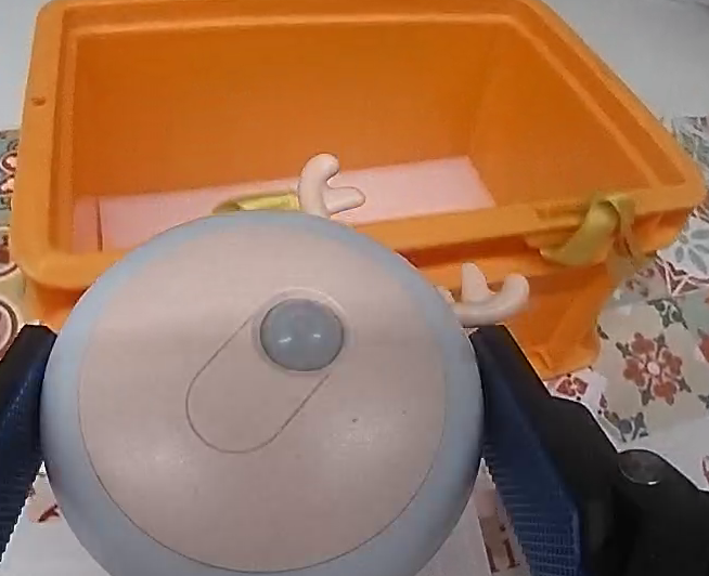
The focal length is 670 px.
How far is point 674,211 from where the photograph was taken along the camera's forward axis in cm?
26.8

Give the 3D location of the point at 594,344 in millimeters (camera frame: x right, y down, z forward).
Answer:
(141, 37, 374)

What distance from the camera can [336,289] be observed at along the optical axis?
0.323 feet

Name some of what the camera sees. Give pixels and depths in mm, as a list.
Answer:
- round grey-and-pink deer lamp (260, 435): 86 mm
- orange crate (336, 100): 386 mm

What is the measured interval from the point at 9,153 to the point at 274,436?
16.37 inches

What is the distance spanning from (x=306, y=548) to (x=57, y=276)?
0.142 meters

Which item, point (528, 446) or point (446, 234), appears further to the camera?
point (446, 234)

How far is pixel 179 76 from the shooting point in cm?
33.8

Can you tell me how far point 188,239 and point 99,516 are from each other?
0.045m

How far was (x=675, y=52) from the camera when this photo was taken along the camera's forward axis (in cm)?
69.3

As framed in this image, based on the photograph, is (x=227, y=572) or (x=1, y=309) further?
(x=1, y=309)

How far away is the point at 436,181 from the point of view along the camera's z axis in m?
0.445

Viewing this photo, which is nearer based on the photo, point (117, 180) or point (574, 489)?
point (574, 489)

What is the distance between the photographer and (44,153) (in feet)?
0.730

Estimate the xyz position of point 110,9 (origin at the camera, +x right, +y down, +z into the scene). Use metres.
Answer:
(-0.124, -0.140, 0.301)

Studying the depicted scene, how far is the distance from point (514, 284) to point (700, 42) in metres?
0.778

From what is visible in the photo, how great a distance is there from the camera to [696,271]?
45.6cm

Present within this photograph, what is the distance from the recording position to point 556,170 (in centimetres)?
36.8
